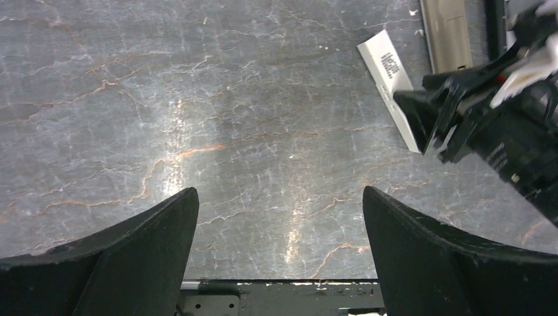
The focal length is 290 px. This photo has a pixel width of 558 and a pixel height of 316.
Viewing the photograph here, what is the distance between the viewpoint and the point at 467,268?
65 millimetres

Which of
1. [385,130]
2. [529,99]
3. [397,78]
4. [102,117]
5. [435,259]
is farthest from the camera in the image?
[385,130]

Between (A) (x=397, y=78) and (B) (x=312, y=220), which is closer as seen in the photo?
(A) (x=397, y=78)

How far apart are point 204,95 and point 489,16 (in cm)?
36.7

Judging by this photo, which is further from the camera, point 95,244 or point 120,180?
point 120,180

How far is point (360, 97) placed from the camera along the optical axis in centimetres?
34.6

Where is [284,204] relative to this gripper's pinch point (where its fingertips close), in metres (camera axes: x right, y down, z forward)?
(0.003, 0.037, 0.200)

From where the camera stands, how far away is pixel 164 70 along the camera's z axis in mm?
297

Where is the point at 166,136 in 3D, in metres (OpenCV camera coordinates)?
(-0.127, -0.024, 0.309)

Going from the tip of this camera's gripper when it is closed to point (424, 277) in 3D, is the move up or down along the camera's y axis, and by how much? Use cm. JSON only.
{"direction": "down", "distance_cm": 1.7}

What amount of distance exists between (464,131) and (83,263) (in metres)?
0.25

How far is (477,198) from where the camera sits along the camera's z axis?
408mm

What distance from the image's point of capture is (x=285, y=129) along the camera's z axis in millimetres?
334

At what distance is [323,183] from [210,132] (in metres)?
0.15

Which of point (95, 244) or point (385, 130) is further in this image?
point (385, 130)

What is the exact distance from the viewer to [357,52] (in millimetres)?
335

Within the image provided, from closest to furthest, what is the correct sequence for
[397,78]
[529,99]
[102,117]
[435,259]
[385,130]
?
[435,259] < [529,99] < [102,117] < [397,78] < [385,130]

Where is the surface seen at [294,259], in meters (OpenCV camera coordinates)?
(0.014, 0.129, 0.365)

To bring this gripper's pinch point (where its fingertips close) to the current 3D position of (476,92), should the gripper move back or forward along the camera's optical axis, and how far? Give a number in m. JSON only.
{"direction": "forward", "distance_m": 0.060}

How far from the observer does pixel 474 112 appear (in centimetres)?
20.7

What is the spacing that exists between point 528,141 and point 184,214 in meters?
0.23

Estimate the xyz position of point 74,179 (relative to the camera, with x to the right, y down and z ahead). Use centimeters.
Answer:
(-22.1, 2.2, 29.8)

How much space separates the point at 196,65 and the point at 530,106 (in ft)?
0.97

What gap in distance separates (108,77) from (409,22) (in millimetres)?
346

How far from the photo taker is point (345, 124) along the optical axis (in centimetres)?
34.8

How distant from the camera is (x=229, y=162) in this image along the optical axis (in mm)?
327

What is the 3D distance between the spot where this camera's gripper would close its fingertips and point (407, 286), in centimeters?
7.3
